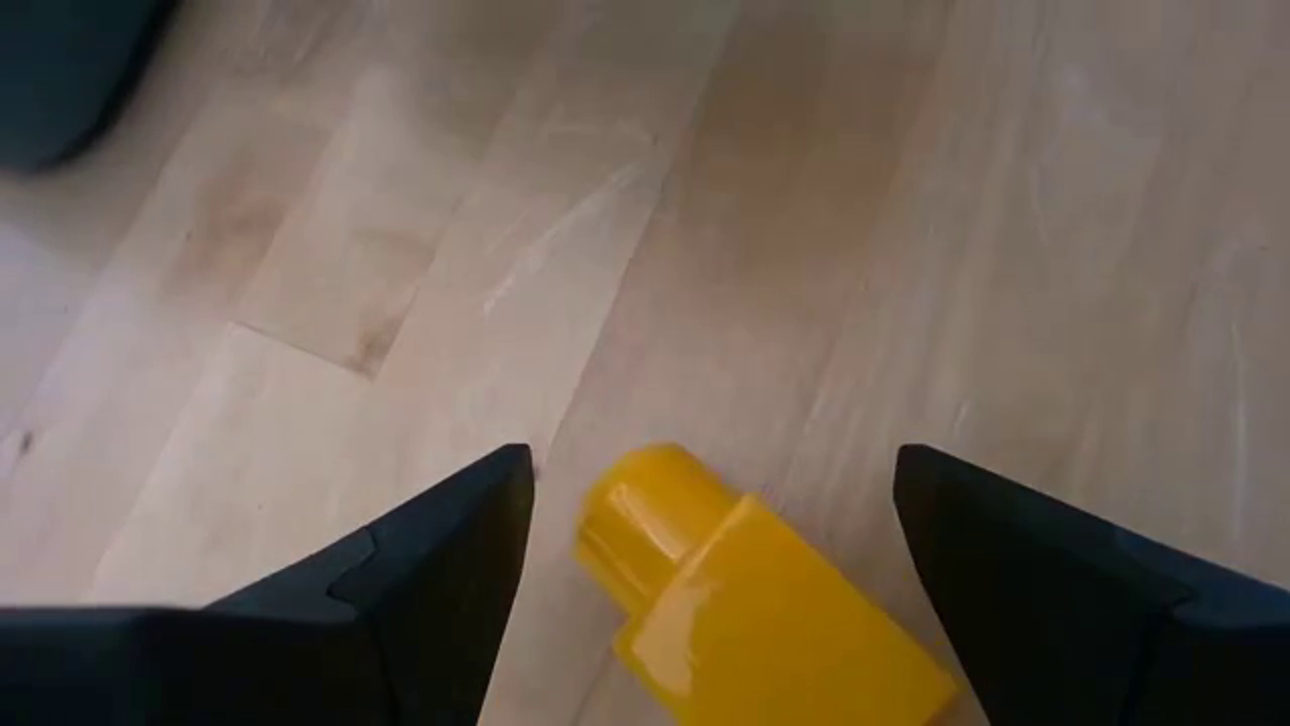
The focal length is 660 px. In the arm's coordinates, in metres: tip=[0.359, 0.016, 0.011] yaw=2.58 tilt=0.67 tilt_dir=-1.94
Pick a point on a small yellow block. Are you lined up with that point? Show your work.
Small yellow block: at (756, 587)
Going straight down, the gripper lands at: (710, 484)
Offset right in the picture ~ 0.007 m
Offset up in the picture ~ -0.016 m
Picture right, in the arm's axes = (cos(yaw), sin(yaw)) = (cos(2.58), sin(2.58)) = (-0.846, 0.533)
Picture up, in the arm's axes = (-sin(yaw), cos(yaw)) = (-0.533, -0.846)
Move = offset right * picture right + offset up * picture up = 0.007 * (-0.846, 0.533) + (-0.016) * (-0.533, -0.846) = (0.003, 0.017) m
Goal = tip + move = (0.359, 0.016) + (0.003, 0.017) = (0.362, 0.033) m
Length of the move = sqrt(0.003**2 + 0.017**2) = 0.017 m
Lined up (within 0.02 m)? 0.017 < 0.02, so yes
